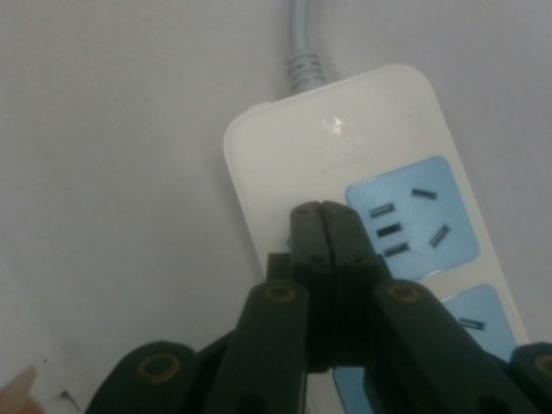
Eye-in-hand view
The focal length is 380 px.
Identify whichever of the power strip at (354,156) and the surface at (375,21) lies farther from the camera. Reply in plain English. My answer is the surface at (375,21).
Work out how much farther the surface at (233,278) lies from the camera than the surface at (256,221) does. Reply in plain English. Depth difference is 1.1 in.
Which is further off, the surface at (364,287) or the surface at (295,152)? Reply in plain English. The surface at (295,152) is further away.
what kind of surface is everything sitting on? a plain, pale grey surface
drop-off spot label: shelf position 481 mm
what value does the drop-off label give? the drop-off label gives 481 mm.
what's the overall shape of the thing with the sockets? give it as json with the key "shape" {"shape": "rounded rectangle"}
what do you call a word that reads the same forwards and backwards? it's called a palindrome.
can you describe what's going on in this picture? a dark gripper is reaching in from the bottom, with its fingers together over a white power strip that has blue socket panels. a grey cord comes out of the strip's top end, and the background is plain and pale.
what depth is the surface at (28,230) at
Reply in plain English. 5.7 in.
